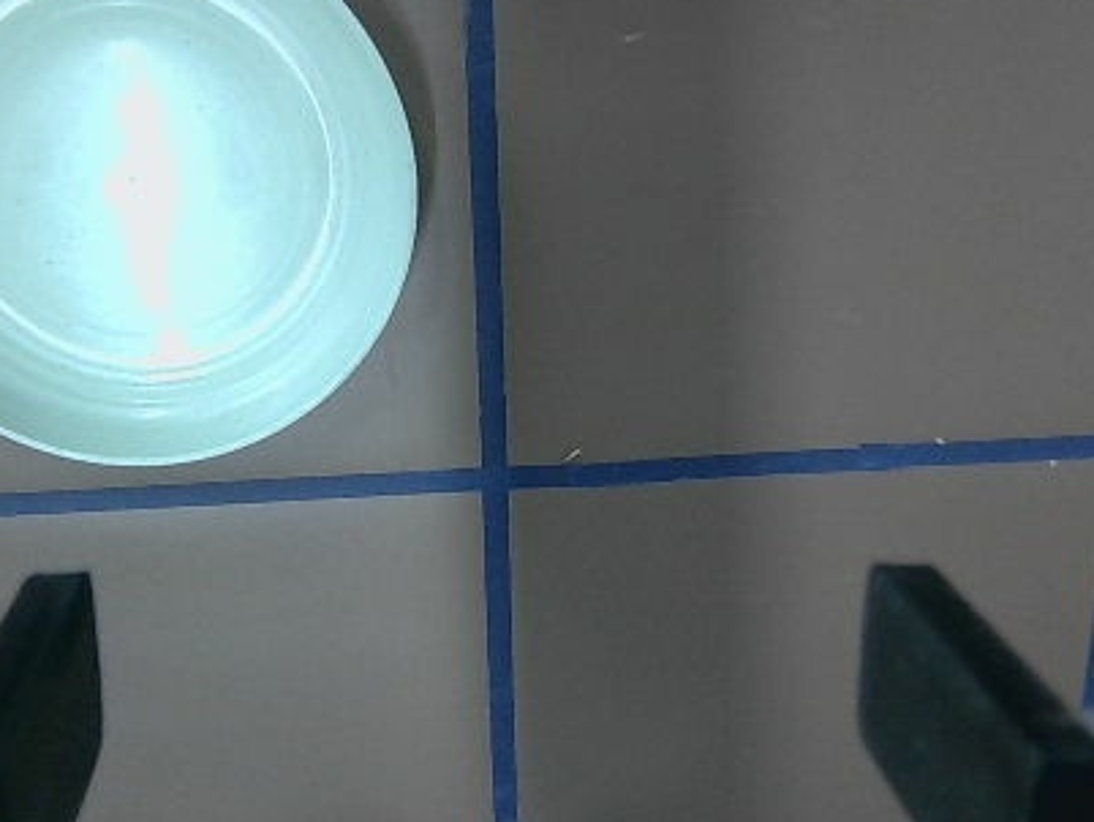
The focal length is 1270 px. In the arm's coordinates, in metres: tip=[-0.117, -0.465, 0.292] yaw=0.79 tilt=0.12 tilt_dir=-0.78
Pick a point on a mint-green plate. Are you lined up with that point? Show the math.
Mint-green plate: at (121, 151)
Where the gripper would land: (437, 123)
Error right in the image ≈ -0.108 m
Error up in the image ≈ -0.006 m
Image right, in the arm's axes = (cos(yaw), sin(yaw)) = (cos(0.79), sin(0.79)) = (0.704, 0.710)
Image up, in the arm's axes = (-sin(yaw), cos(yaw)) = (-0.710, 0.704)
Move = error right × image right + error up × image up = -0.108 × (0.704, 0.710) + (-0.006) × (-0.710, 0.704) = (-0.072, -0.081) m
Goal = tip + move = (-0.117, -0.465) + (-0.072, -0.081) = (-0.189, -0.546) m
Distance to move = √((-0.072)² + (-0.081)²) = 0.108 m
Lined up (within 0.02 m)? 0.108 ≥ 0.02, so no
